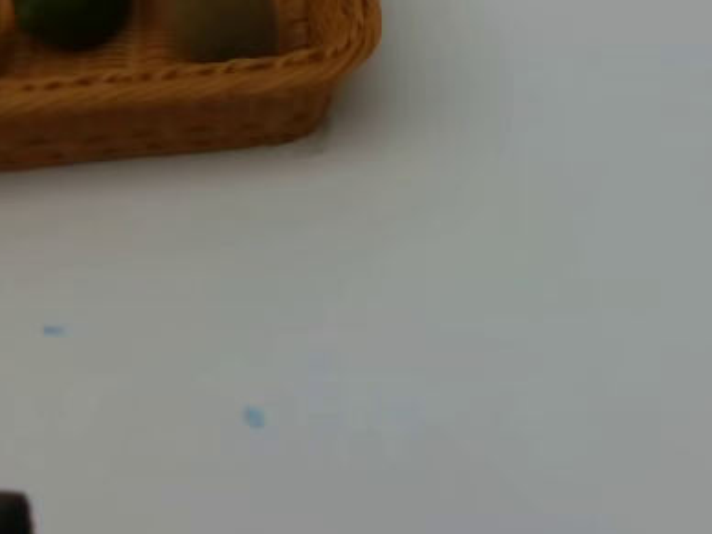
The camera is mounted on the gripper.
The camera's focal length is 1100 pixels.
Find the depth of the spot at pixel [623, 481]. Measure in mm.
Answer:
423 millimeters from the camera.
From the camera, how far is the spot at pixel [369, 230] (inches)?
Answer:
It's roughly 20.5 inches from the lens.
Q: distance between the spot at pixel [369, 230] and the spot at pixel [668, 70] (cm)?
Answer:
Close to 19.8 centimeters.
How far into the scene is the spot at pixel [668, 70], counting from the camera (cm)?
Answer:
It's roughly 59.0 centimeters from the lens.
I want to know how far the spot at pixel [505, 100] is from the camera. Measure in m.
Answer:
Looks like 0.580 meters.
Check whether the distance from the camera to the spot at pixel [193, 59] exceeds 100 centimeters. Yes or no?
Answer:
no
